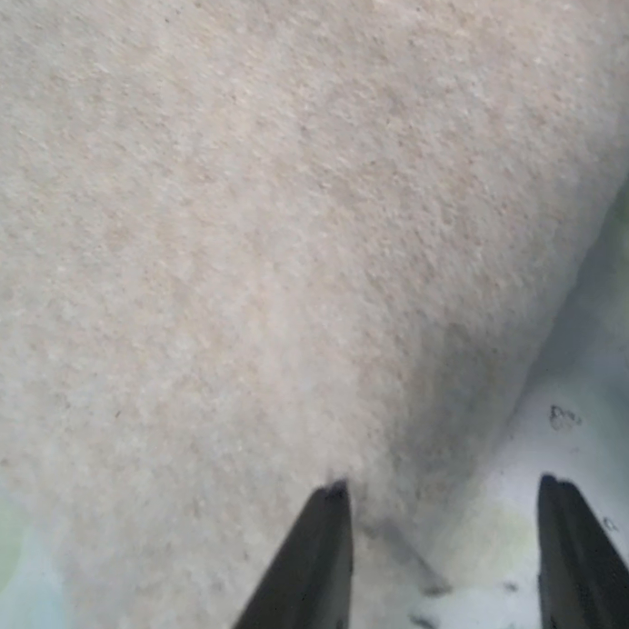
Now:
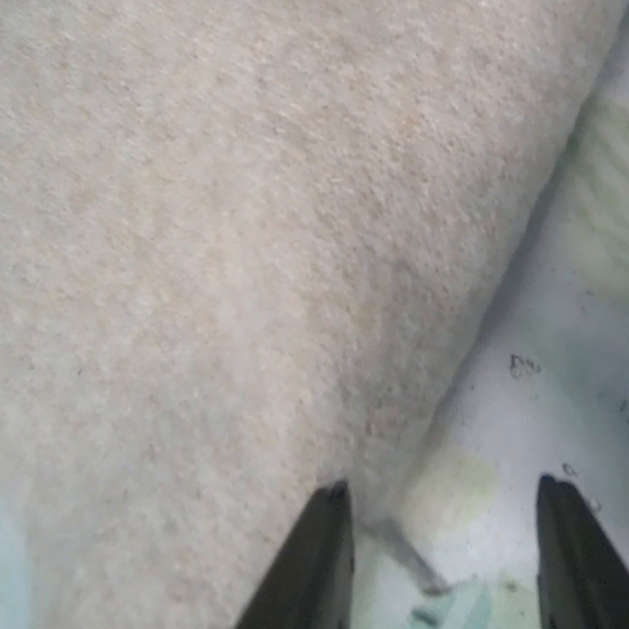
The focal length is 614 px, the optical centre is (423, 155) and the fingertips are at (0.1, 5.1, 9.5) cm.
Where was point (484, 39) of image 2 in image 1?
[539, 98]
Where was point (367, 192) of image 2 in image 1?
[418, 255]
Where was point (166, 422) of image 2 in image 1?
[209, 474]
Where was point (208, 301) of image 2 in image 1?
[250, 350]
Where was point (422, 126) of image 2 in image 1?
[475, 188]
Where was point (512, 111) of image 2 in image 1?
[567, 173]
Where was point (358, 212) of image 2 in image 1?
[409, 275]
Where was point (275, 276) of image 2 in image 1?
[324, 338]
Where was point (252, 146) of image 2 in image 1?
[296, 198]
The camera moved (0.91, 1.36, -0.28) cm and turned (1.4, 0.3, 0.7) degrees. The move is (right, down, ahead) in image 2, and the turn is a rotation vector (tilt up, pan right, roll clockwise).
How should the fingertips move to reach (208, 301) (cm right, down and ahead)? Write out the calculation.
In image 1: (250, 350)
Lens distortion: small
With the camera's turn undone = (250, 350) rotated by (-1.4, -0.3, -0.7) degrees = (248, 369)
Parallax in y = 369 - 301 = 68 px
Pixels from centre = 369 - 155 = 214 px
Depth = (focal length * move down - pixels from centre * move ahead) / parallax = (614 * 1.36 - 214 * (-0.28)) / 68 = (835.04 - (-59.92)) / 68 = 894.96 / 68 = 13.2 cm
Right of the camera: about -4.6 cm
Down from the camera: about 2.9 cm
From the fingertips = (right, down, depth) - fingertips = (-4.6, 2.9, 13.2) - (0.1, 5.1, 9.5) = (-4.7, -2.2, 3.7) cm
Would closing now pinch that exact spot? no
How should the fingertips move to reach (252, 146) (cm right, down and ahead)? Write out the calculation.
In image 1: (296, 198)
Lens distortion: small
With the camera's turn undone = (296, 198) rotated by (-1.4, -0.3, -0.7) degrees = (293, 215)
Parallax in y = 215 - 146 = 69 px
Pixels from centre = 215 - 155 = 60 px
Depth = (focal length * move down - pixels from centre * move ahead) / parallax = (614 * 1.36 - 60 * (-0.28)) / 69 = (835.04 - (-16.8)) / 69 = 851.84 / 69 = 12.3 cm
Right of the camera = (x - centre x) * depth / focal length = (252 - 423) * 12.3 / 614 = -3.4 cm
Down from the camera = (y - centre y) * depth / focal length = (146 - 155) * 12.3 / 614 = -0.2 cm
From the fingertips = (right, down, depth) - fingertips = (-3.4, -0.2, 12.3) - (0.1, 5.1, 9.5) = (-3.5, -5.3, 2.8) cm
Would closing now pinch that exact spot? no
